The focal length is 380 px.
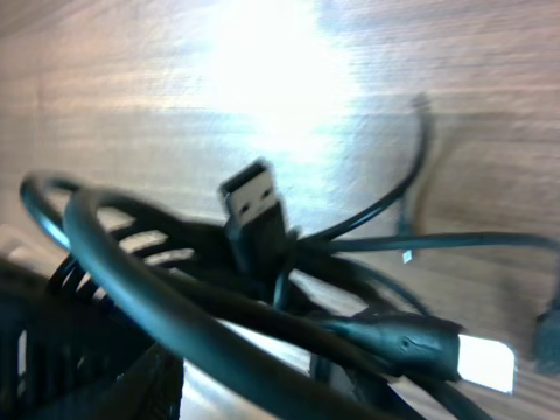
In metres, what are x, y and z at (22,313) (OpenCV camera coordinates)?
(-0.064, 0.026, 0.089)

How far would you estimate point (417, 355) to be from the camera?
8.8cm

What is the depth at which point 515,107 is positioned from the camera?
200mm

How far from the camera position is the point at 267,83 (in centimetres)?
27.8

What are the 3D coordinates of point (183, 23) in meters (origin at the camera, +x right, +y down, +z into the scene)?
(-0.083, -0.160, 0.318)

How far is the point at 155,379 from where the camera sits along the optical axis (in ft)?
0.221

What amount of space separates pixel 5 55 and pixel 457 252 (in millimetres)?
622

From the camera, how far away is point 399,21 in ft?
0.740

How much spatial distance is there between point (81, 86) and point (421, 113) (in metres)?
0.369

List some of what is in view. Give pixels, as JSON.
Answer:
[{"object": "USB plug", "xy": [257, 201]}]

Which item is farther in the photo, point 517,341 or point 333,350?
point 517,341

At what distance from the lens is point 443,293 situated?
0.227 m

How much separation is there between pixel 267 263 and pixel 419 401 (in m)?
0.174

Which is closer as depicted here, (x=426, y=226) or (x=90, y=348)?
(x=90, y=348)

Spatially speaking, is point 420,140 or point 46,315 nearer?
point 46,315

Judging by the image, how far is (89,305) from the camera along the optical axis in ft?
0.333

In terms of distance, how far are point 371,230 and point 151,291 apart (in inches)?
7.96

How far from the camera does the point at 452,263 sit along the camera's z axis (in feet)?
0.731
